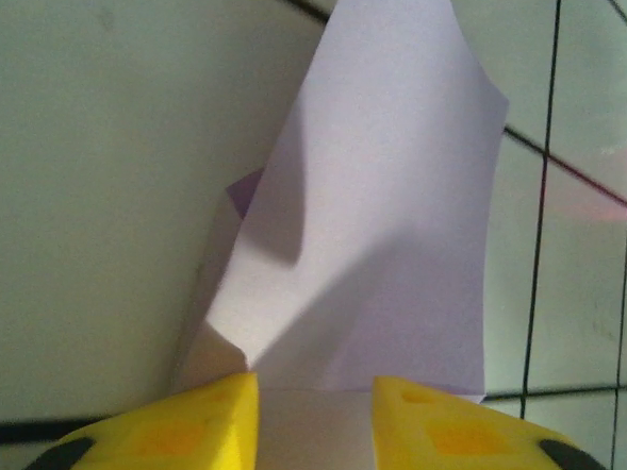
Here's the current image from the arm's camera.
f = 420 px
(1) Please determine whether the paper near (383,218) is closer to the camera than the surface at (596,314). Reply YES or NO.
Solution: YES
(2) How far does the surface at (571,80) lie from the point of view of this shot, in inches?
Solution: That's 7.6 inches.
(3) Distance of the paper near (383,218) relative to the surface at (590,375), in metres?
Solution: About 0.160 metres, straight-line.
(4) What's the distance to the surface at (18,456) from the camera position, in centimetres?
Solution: 7.0 centimetres.
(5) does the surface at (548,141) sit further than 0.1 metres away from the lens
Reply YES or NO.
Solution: YES
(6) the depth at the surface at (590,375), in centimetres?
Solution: It's 20.5 centimetres away.
